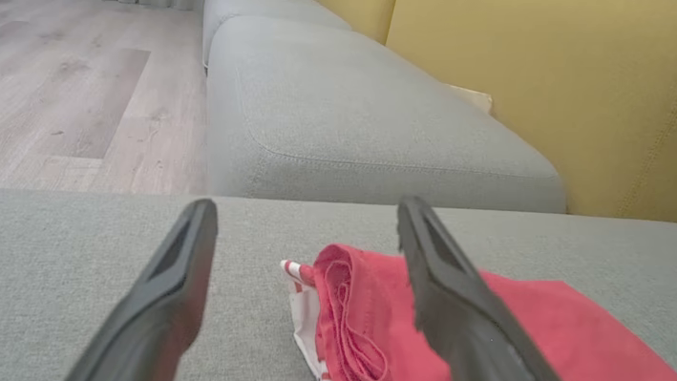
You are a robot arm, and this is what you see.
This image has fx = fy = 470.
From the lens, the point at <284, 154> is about 65 cm away.
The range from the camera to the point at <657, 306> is 40 cm.
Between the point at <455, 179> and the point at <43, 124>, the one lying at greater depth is the point at <43, 124>.
